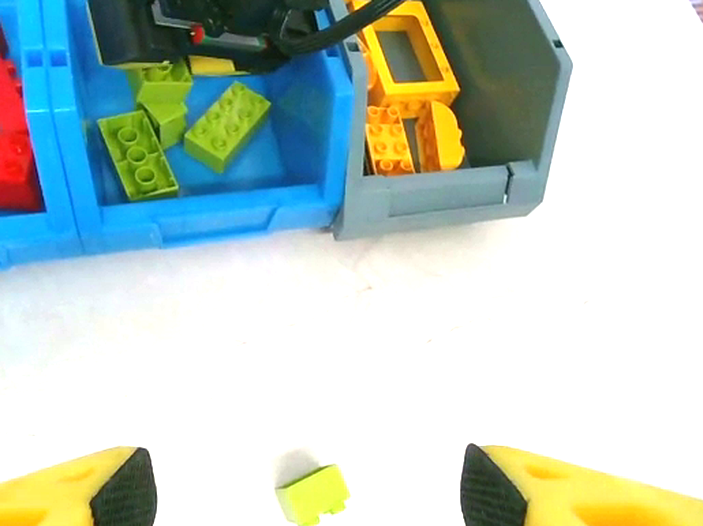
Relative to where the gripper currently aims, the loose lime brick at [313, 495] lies 0.5 cm right and 15.6 cm down.
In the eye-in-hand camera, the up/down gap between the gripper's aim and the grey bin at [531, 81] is 3.2 cm up.
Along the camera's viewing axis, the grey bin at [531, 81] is 35.7 cm out.
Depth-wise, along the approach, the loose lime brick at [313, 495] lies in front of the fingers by 13.3 cm.
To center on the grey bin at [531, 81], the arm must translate right.
